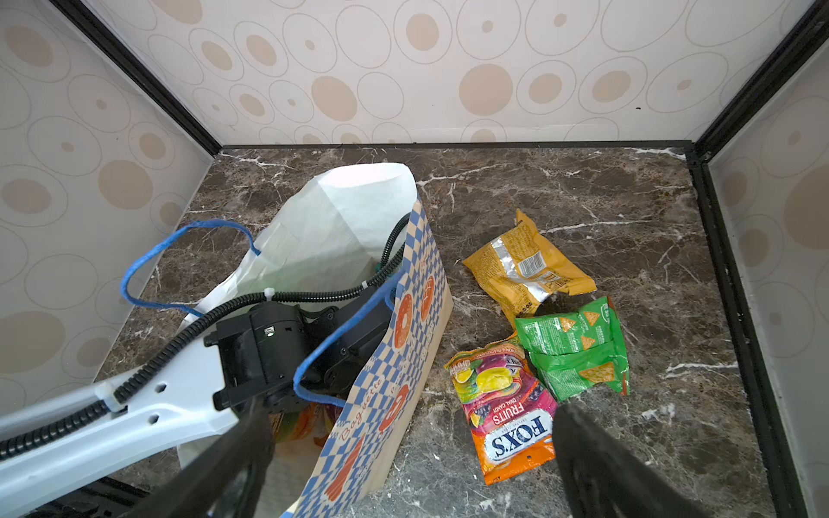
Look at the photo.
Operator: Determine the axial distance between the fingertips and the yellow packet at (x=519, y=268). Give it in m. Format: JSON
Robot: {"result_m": 0.34}
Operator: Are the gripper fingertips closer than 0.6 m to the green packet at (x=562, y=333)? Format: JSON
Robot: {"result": true}
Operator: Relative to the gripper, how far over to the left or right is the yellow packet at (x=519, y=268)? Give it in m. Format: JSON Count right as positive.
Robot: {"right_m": 0.17}
